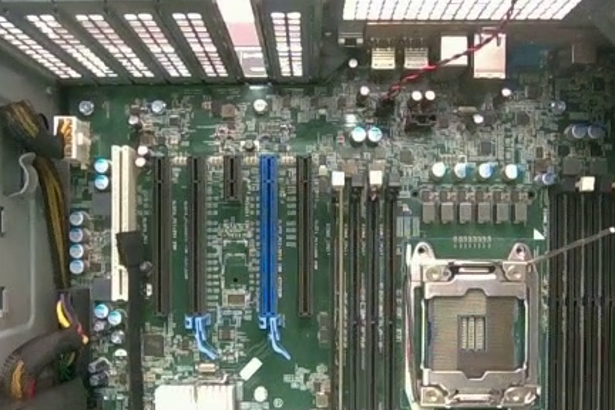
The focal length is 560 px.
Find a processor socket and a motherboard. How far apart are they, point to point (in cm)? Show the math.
Processor socket: at (471, 321), depth: about 32.4 cm
Motherboard: at (348, 228), depth: about 32.4 cm
Difference across the image: about 8.9 cm
Depth difference = 32.4 - 32.4 = 0.0 cm
Distance = sqrt(difference across the image^2 + depth difference^2) = sqrt(8.9^2 + 0.0^2) = 8.9 cm
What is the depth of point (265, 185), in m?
0.315
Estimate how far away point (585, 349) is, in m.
0.324
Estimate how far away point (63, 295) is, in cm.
30.2
